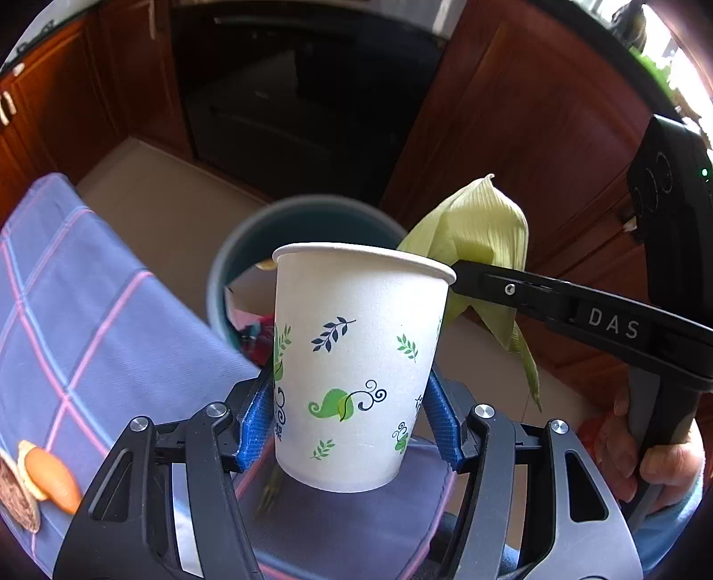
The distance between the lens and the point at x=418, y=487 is 15.8 cm.
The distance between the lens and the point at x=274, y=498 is 14.1 cm.
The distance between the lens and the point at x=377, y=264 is 7.8 cm.
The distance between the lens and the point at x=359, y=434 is 7.8 cm.
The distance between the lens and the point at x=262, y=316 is 26.7 cm.
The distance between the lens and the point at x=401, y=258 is 7.8 cm.
